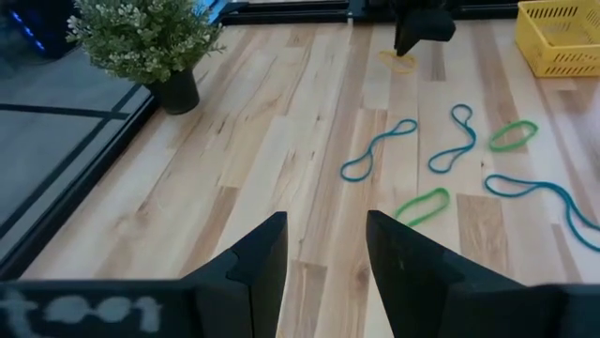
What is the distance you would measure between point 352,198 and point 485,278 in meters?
0.311

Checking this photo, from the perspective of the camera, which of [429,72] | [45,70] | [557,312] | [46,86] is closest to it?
[557,312]

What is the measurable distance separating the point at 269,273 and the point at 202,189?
0.362 metres

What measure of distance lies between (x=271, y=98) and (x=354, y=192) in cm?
24.5

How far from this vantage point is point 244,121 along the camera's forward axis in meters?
0.494

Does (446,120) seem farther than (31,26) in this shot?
No

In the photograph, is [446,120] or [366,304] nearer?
[366,304]

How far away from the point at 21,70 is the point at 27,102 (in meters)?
0.724

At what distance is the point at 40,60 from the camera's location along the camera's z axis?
2.907m

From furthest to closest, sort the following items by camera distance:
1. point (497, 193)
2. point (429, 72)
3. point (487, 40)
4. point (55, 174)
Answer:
point (55, 174), point (487, 40), point (429, 72), point (497, 193)

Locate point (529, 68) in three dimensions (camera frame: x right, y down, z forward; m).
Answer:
(0.369, -0.169, 0.487)

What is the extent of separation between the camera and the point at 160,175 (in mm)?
439

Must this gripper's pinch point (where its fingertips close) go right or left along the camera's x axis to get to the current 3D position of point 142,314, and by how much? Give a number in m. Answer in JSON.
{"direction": "left", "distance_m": 0.029}

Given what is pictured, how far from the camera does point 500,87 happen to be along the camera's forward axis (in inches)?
18.35

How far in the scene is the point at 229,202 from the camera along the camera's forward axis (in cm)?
39.1

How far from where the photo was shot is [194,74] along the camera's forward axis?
610mm

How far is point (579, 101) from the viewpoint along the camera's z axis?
0.424 m

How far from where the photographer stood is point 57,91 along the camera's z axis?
8.093ft

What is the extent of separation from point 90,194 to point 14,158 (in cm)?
208.7

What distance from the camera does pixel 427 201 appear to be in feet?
1.162

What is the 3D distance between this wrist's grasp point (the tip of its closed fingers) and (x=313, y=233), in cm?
24.3

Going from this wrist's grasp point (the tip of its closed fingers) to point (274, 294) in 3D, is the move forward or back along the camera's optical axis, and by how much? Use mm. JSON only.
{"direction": "back", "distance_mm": 31}

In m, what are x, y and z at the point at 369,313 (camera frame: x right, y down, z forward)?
(0.064, 0.133, 0.285)

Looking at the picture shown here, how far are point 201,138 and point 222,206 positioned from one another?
145 mm

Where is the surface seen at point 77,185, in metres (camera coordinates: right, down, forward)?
(-0.315, 0.019, 0.422)

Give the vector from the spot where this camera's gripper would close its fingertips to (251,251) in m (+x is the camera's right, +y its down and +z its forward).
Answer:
(-0.022, 0.000, -0.036)

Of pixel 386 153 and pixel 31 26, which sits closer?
pixel 386 153
